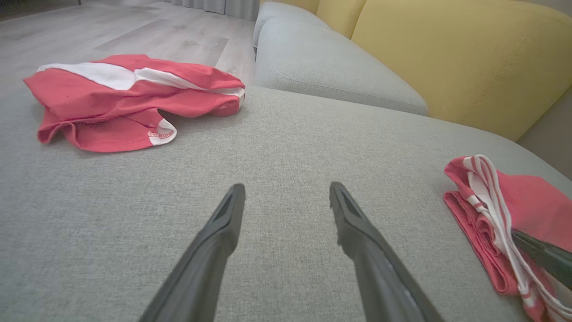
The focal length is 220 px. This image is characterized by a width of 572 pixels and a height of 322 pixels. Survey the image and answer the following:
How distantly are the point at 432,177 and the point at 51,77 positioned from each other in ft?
1.507

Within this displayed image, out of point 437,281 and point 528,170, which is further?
point 528,170

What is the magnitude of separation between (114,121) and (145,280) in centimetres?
17.3

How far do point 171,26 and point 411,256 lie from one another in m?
2.627

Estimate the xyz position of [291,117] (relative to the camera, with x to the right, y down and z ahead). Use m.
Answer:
(0.008, -0.077, 0.319)

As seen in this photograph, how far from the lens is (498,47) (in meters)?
0.570

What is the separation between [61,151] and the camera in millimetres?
194

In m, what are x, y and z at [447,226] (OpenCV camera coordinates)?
(0.170, 0.059, 0.224)

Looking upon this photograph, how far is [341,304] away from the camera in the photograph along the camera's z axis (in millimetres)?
154

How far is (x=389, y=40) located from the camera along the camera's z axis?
1058 millimetres

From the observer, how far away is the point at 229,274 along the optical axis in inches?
5.97

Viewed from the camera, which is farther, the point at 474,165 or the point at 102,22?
the point at 102,22

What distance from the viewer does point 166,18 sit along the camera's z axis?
225.2 centimetres

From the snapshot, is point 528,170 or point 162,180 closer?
point 162,180

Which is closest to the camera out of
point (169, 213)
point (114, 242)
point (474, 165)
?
point (114, 242)

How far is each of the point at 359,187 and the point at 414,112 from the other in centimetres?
62.3

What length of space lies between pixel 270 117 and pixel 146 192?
0.600ft

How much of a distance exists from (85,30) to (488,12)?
231.5 centimetres

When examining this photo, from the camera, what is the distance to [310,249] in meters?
0.176

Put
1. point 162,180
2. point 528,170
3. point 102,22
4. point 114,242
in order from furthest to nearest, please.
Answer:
point 102,22
point 528,170
point 162,180
point 114,242

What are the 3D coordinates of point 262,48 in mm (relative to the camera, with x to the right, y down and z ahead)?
(-105, -551, 979)

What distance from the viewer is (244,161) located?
0.750 feet

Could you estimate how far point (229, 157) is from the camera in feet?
0.752
